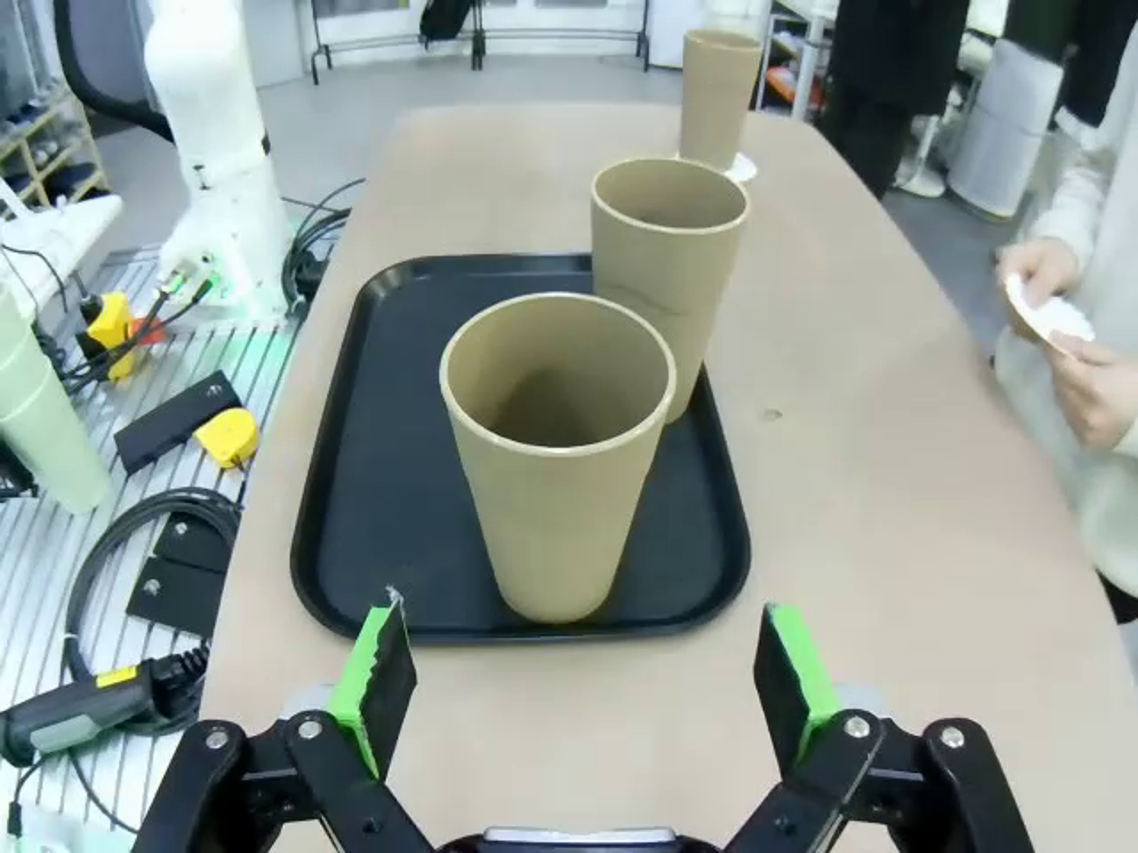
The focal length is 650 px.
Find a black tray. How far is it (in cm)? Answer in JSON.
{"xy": [388, 516], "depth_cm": 37.6}
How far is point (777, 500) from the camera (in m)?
0.394
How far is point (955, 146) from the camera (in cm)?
243.5
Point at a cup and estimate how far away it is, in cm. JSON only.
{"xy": [678, 247], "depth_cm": 30.2}
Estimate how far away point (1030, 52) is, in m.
1.852
